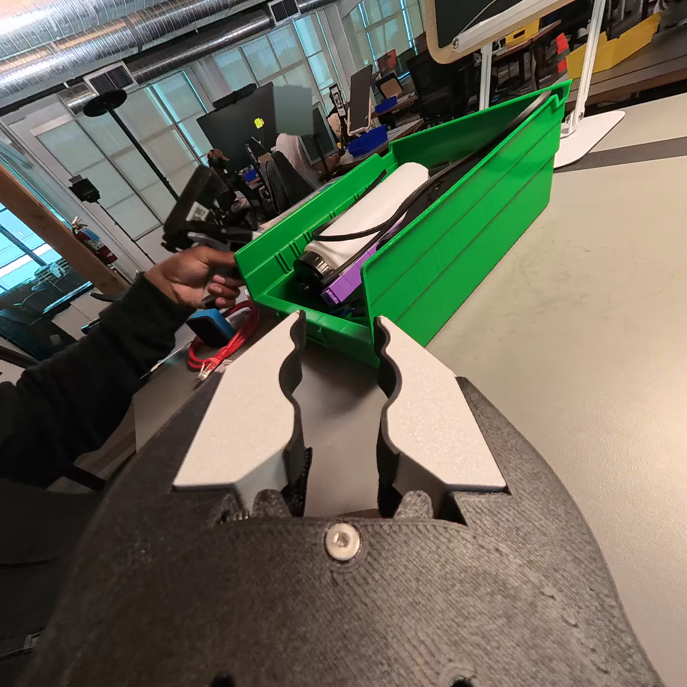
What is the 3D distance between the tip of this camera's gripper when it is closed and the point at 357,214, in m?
0.222

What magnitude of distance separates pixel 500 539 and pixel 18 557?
34.8 cm

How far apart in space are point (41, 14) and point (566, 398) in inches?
210.40

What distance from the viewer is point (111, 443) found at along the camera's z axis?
2.041m

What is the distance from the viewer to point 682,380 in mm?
146

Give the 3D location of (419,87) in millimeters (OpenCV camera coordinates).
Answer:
(878, -2961, 3329)

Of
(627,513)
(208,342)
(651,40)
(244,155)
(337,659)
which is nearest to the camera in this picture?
(337,659)

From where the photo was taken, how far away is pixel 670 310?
17.4 centimetres

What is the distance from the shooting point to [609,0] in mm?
2603

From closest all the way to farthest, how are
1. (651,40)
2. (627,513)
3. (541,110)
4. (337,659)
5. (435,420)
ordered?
1. (337,659)
2. (435,420)
3. (627,513)
4. (541,110)
5. (651,40)

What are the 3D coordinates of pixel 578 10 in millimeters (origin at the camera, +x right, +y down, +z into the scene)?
(2478, -3508, 3036)

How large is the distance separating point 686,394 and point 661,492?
55 mm

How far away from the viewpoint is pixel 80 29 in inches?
126.91

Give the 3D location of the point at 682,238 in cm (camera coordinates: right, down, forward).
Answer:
(24.5, -7.6, 20.8)

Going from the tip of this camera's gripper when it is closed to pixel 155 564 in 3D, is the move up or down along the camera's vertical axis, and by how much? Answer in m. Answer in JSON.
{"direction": "down", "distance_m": 0.053}

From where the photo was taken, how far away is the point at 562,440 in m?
0.149

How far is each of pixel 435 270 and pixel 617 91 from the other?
5.296ft

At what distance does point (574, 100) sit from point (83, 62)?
5557mm

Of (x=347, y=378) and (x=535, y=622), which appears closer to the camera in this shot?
(x=535, y=622)

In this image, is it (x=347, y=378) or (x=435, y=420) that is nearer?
(x=435, y=420)

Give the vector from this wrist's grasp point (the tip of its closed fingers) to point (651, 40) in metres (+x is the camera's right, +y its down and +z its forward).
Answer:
(1.440, -1.399, 1.191)

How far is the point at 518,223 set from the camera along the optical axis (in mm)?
276

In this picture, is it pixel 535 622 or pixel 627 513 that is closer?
pixel 535 622

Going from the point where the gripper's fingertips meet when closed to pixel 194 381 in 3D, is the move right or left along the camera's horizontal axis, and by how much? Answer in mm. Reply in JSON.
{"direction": "left", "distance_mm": 186}

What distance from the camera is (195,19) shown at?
4054 millimetres

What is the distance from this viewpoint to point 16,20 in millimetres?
2829

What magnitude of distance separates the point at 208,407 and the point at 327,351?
210mm
